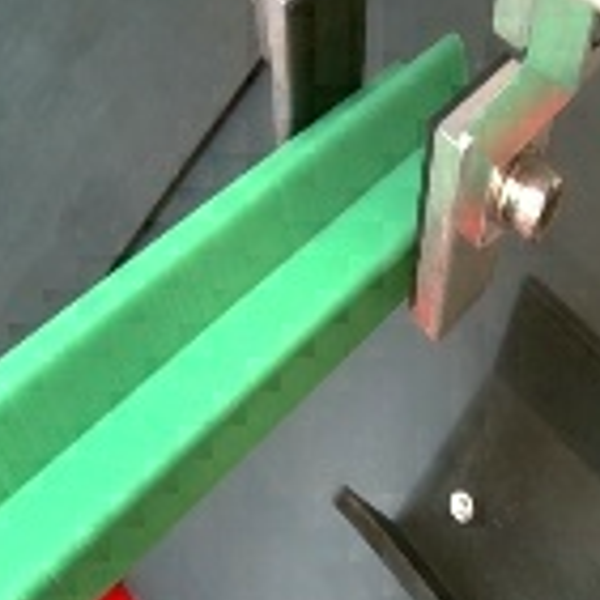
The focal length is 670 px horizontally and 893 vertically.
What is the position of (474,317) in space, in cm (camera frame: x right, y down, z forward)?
(8.5, 0.6, 32.0)

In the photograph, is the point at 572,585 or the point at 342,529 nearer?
the point at 572,585

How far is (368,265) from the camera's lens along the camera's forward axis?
0.133 metres

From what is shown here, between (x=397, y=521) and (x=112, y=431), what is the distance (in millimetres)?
210

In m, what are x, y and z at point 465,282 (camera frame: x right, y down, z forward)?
(0.035, -0.003, 0.139)

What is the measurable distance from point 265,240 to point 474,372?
0.206 m

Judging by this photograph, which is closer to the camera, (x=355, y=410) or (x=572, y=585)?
(x=572, y=585)

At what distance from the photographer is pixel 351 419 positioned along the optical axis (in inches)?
13.03

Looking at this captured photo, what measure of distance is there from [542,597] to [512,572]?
1.4 centimetres

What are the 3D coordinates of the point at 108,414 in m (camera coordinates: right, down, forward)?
(-0.033, 0.015, 0.117)

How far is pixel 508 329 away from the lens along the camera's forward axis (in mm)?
290

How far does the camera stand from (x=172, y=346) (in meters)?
0.123

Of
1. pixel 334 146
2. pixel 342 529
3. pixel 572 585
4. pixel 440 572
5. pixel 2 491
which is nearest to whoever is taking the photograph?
pixel 2 491

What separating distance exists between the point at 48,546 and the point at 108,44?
1.072ft

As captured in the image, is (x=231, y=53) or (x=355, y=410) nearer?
(x=355, y=410)

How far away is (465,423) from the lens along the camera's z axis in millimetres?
301

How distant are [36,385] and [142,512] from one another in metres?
0.023

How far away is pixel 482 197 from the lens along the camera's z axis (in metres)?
0.123

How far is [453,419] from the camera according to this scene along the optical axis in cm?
31.1

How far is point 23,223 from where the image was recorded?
39.6 cm

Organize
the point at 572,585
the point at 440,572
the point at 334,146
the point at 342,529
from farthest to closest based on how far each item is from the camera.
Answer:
the point at 342,529 > the point at 440,572 > the point at 572,585 > the point at 334,146

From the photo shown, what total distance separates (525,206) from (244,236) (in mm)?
52

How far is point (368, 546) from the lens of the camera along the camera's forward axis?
1.016ft
